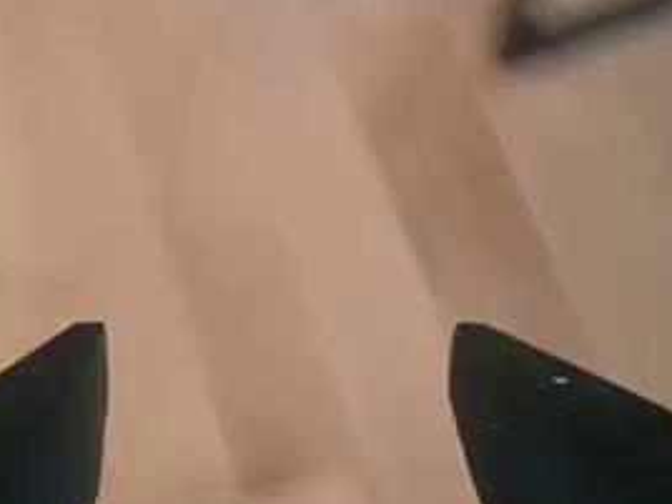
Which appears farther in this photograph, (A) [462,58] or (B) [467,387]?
(A) [462,58]

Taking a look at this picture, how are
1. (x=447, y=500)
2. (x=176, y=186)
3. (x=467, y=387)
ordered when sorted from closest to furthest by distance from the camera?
(x=467, y=387), (x=447, y=500), (x=176, y=186)

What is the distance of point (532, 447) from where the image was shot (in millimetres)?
90

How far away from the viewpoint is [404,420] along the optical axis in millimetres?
313

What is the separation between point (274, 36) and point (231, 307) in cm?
12.0

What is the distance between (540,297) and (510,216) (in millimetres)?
33

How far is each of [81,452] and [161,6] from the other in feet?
1.006

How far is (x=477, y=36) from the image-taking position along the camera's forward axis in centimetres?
34.8

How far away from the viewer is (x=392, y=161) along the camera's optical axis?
0.337m

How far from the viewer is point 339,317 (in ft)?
1.059

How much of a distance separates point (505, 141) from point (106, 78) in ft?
0.565

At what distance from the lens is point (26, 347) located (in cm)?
32.4

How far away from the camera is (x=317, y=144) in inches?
13.38

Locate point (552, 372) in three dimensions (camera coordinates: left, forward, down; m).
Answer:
(-0.023, 0.095, 0.013)

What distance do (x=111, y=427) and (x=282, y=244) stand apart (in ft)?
0.327

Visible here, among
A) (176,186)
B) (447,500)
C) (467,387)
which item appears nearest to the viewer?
(467,387)

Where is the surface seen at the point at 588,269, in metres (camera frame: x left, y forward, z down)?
(-0.093, 0.324, 0.006)

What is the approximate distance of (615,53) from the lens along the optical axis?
34.4 centimetres

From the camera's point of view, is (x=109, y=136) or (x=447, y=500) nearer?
(x=447, y=500)

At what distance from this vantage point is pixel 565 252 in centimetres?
32.6

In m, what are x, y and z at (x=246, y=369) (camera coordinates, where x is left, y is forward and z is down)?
(0.036, 0.319, 0.046)

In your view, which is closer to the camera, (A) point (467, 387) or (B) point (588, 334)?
(A) point (467, 387)

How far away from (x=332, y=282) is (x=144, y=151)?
0.099m
